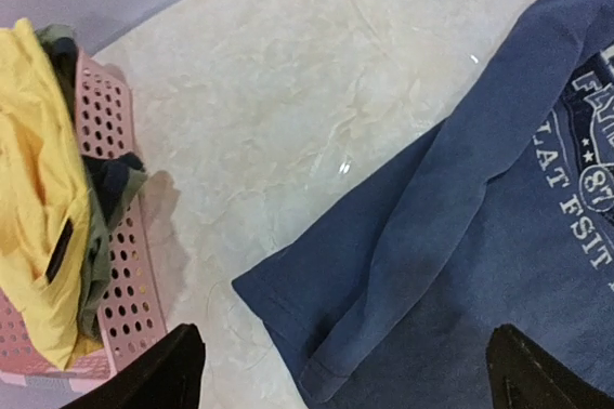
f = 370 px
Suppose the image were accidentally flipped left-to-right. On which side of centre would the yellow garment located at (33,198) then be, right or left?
Right

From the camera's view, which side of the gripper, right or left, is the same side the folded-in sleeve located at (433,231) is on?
Right

